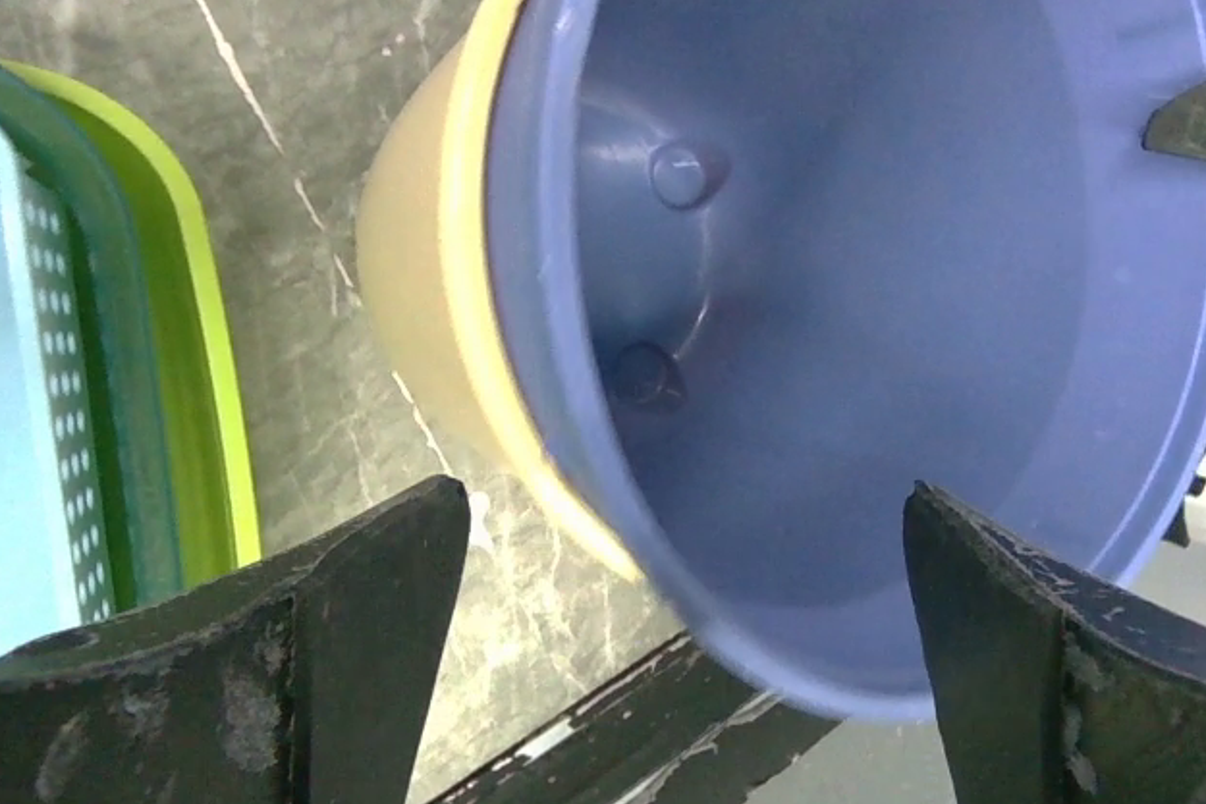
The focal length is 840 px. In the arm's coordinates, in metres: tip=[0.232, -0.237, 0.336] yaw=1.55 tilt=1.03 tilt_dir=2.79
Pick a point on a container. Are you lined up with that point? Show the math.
Container: at (867, 259)
Where the gripper would land if it went straight down: (411, 461)
Error right in the image: about 0.144 m
Error up in the image: about 0.086 m
Image right, in the arm's axes = (cos(yaw), sin(yaw)) = (cos(1.55), sin(1.55)) = (0.021, 1.000)
Image up, in the arm's axes = (-sin(yaw), cos(yaw)) = (-1.000, 0.021)
Move = error right * image right + error up * image up = 0.144 * (0.021, 1.000) + 0.086 * (-1.000, 0.021) = (-0.083, 0.146) m
Target = tip + move = (0.232, -0.237) + (-0.083, 0.146) = (0.149, -0.091) m
Distance to move = sqrt((-0.083)^2 + 0.146^2) = 0.168 m
Lined up (within 0.02 m)? 0.168 >= 0.02, so no
